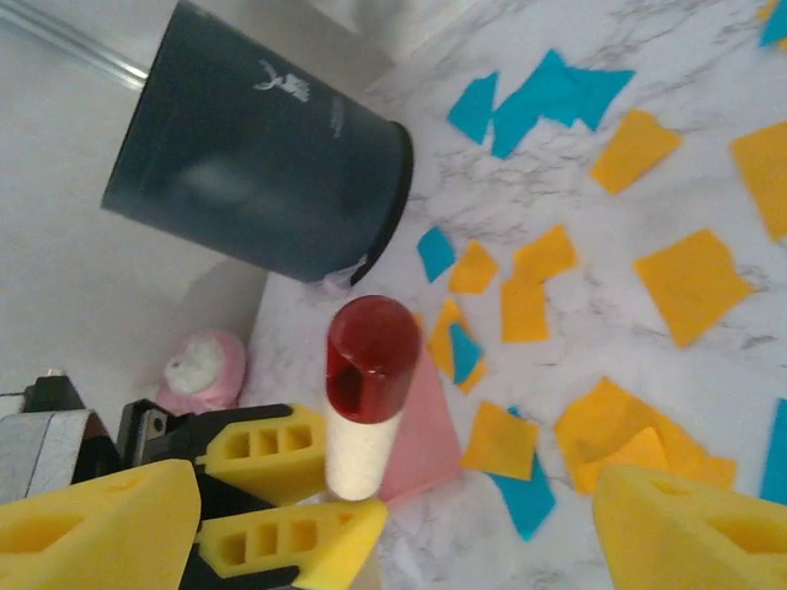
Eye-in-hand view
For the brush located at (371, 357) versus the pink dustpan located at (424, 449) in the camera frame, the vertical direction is up.
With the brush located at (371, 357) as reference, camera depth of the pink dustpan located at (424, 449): farther.
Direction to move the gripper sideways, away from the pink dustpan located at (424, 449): left.
